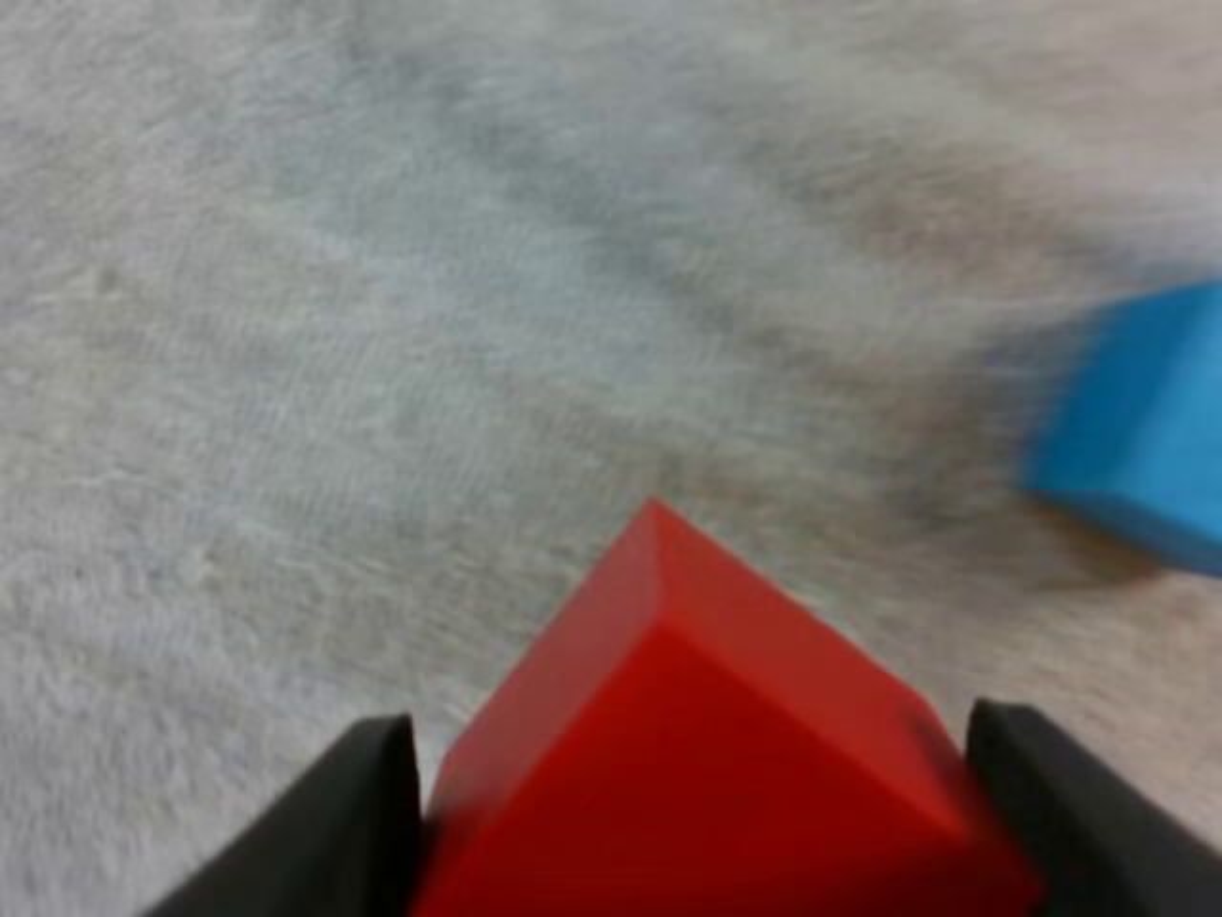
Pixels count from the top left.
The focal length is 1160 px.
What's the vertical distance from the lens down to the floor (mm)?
215 millimeters
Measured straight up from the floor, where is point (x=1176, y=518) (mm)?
37 millimeters
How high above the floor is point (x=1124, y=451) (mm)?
29 millimeters
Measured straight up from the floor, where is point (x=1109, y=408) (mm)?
17 millimeters
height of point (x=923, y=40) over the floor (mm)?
0 millimeters
